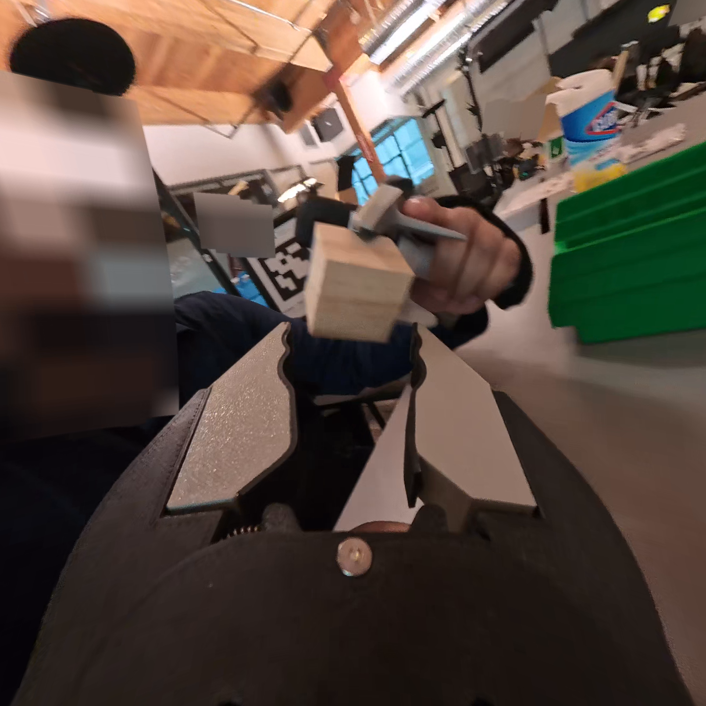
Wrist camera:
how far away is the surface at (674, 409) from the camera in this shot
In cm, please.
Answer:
Around 19.9 centimeters.
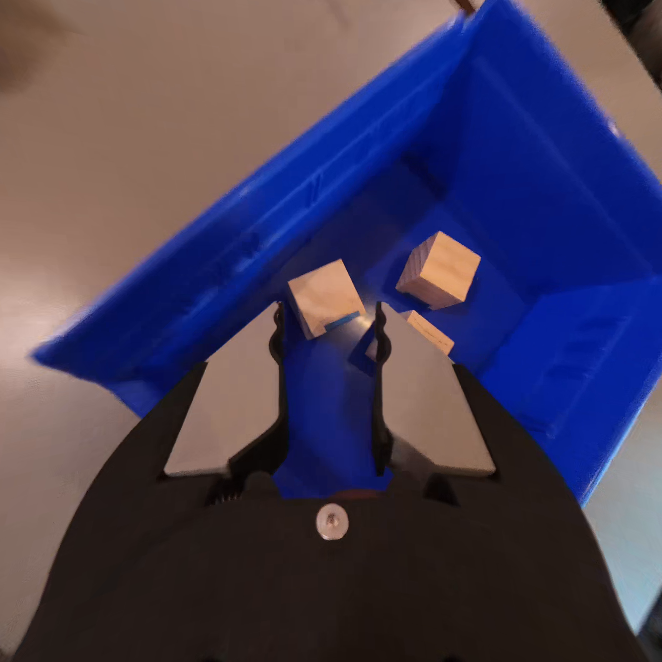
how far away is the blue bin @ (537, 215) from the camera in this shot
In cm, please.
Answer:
Around 21.2 centimeters.
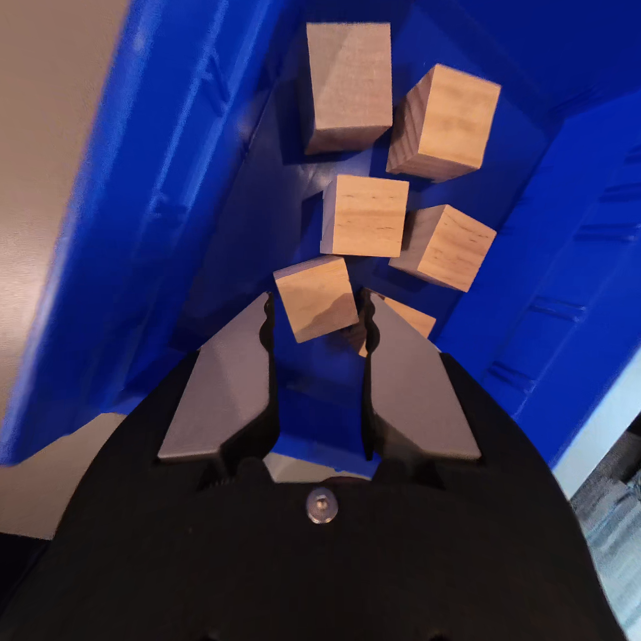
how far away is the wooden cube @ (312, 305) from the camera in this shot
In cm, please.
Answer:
Around 14.8 centimeters.
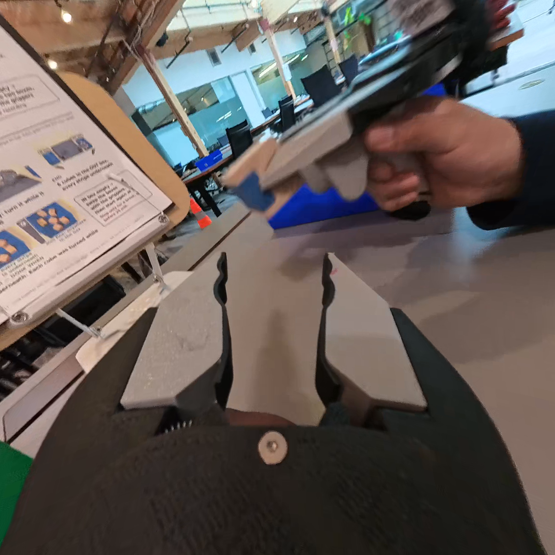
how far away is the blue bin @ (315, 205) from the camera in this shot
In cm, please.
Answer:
Around 39.1 centimeters.
